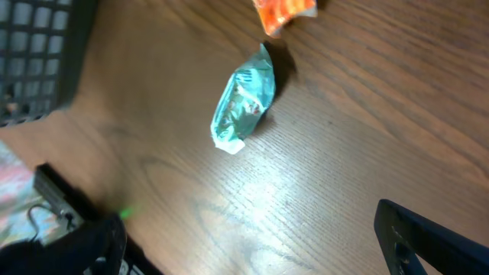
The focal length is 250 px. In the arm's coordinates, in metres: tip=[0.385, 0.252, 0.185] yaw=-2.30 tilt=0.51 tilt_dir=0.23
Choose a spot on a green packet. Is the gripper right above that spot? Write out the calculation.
Green packet: at (247, 98)
Where the gripper would land: (318, 146)
Error right in the picture ≈ -0.070 m
Error up in the picture ≈ 0.050 m
Picture right, in the arm's axes = (cos(yaw), sin(yaw)) = (cos(-2.30), sin(-2.30)) = (-0.666, -0.746)
Picture up, in the arm's axes = (-sin(yaw), cos(yaw)) = (0.746, -0.666)
Move = error right * picture right + error up * picture up = -0.070 * (-0.666, -0.746) + 0.050 * (0.746, -0.666) = (0.084, 0.019) m
Target = tip + move = (0.385, 0.252) + (0.084, 0.019) = (0.469, 0.271) m
Length of the move = sqrt(0.084^2 + 0.019^2) = 0.086 m
Lined up (within 0.02 m)? 0.086 >= 0.02, so no
